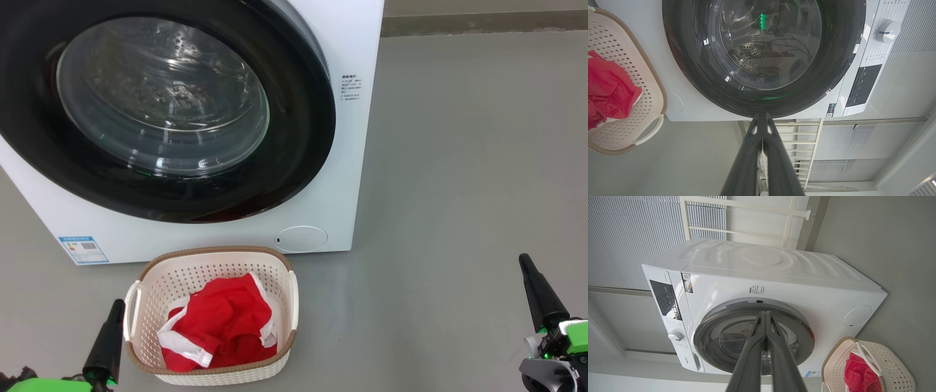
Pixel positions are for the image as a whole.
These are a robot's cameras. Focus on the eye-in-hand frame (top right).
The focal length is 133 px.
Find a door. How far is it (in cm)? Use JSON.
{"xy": [832, 67], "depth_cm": 36.7}
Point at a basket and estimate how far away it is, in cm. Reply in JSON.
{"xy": [656, 92], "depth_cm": 40.4}
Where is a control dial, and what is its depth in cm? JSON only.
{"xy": [885, 31], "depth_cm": 33.5}
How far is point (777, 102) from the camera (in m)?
0.443
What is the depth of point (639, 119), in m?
0.366
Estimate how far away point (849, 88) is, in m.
0.450
